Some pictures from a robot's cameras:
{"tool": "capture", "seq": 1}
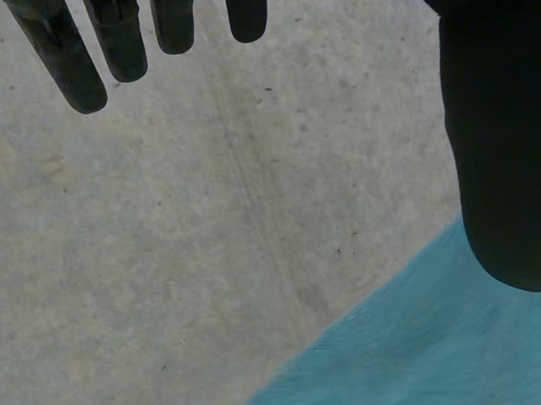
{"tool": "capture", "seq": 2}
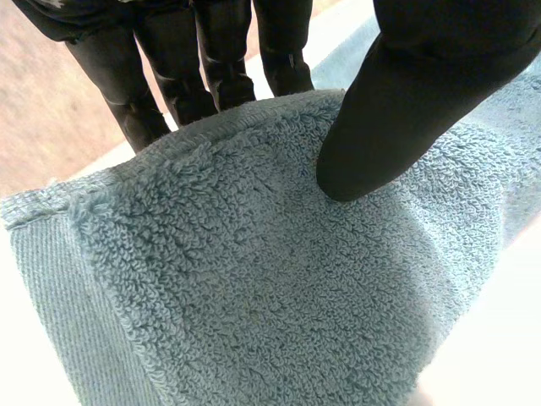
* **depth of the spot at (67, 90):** 576 millimeters
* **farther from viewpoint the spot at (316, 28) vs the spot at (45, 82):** The spot at (316, 28)
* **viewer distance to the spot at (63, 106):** 581 millimeters
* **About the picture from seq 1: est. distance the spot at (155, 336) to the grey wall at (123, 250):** 127 millimeters
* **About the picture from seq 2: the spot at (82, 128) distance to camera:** 609 millimeters
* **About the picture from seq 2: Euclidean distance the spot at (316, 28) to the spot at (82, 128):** 483 millimeters
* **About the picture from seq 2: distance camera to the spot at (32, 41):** 528 millimeters
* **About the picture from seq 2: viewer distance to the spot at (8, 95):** 539 millimeters
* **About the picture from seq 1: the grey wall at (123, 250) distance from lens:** 607 millimeters
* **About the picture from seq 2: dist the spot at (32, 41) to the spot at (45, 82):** 61 millimeters
